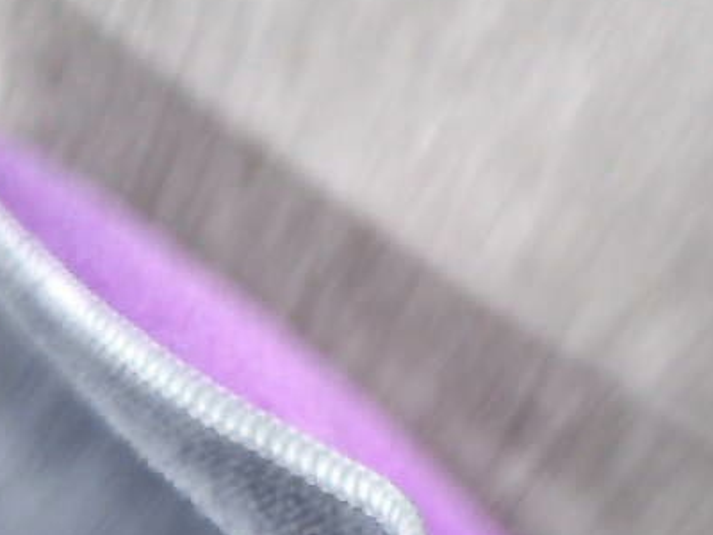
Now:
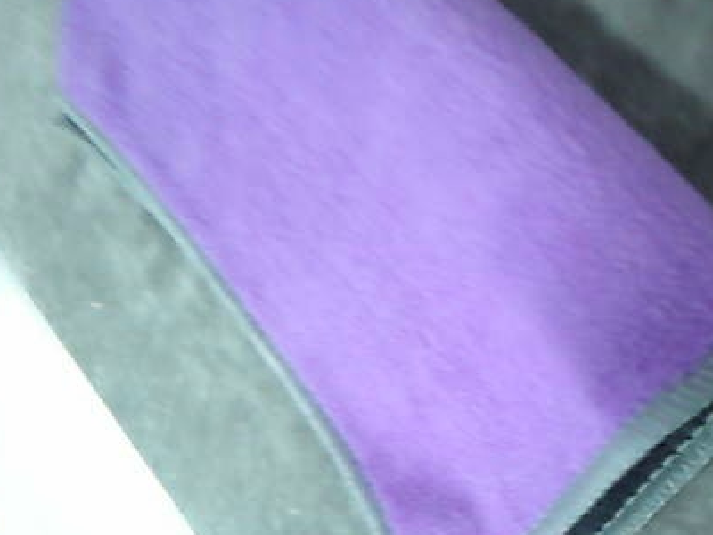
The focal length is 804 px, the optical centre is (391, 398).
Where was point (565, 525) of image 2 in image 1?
out of view
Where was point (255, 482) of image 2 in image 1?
out of view
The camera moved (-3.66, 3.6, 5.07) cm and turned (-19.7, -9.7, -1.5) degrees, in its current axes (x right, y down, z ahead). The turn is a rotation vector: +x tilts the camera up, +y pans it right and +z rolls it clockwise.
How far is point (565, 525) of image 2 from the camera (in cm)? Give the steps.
Same point in image 1: out of view, so can't triangulate
Depth by eye ≈ 16.8 cm
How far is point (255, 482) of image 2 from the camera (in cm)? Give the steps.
Same point in image 1: out of view, so can't triangulate
Depth by eye ≈ 27.9 cm
